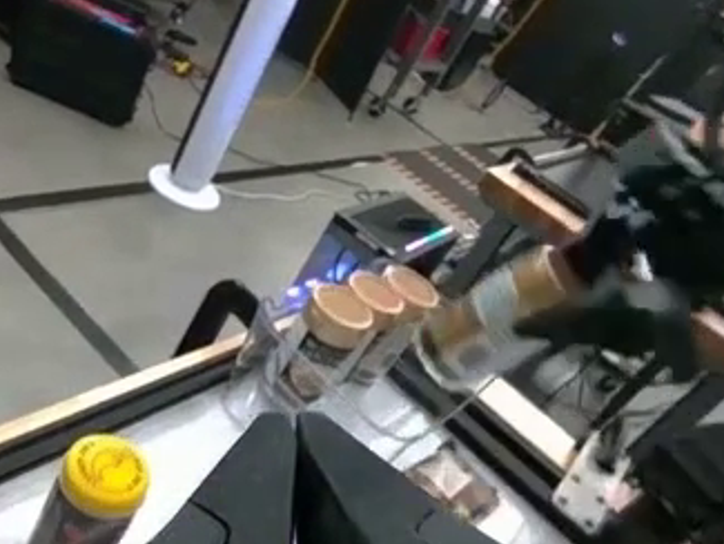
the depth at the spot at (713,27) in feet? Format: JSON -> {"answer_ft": 10.1}
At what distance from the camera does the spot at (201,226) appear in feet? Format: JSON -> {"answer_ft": 8.5}
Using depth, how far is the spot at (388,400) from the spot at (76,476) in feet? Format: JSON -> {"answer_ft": 1.4}
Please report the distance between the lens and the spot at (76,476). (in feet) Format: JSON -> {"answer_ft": 1.2}
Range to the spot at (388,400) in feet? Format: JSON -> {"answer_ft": 2.5}
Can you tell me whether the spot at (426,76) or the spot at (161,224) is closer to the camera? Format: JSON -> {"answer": "spot at (161,224)"}
